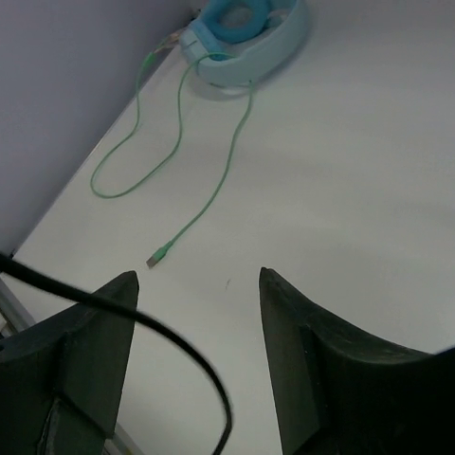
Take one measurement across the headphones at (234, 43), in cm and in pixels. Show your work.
Actual size ≈ 17.7 cm
Endpoints: (180, 43), (300, 43)
Size in pixels = 300 - 180 = 120 px
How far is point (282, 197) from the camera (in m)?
0.433
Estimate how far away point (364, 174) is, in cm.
39.3
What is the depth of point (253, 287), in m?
0.393
